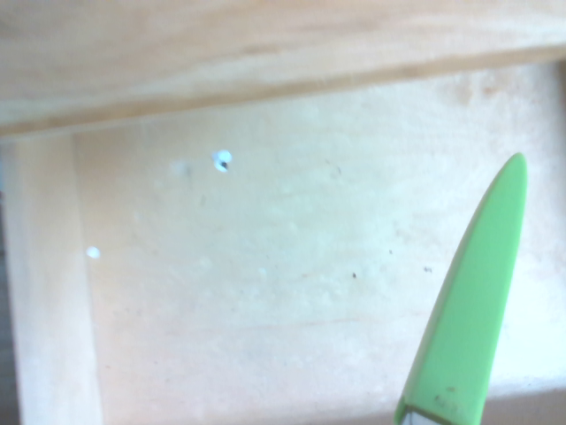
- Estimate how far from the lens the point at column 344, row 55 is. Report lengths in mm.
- 240 millimetres.
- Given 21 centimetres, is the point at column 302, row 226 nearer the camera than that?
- No.
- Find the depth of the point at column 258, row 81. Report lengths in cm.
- 23.7 centimetres.
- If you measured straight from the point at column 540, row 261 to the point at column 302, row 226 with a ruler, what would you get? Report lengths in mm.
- 185 millimetres.
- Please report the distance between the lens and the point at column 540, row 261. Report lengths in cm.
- 41.5 centimetres.
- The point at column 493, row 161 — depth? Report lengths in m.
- 0.417 metres.
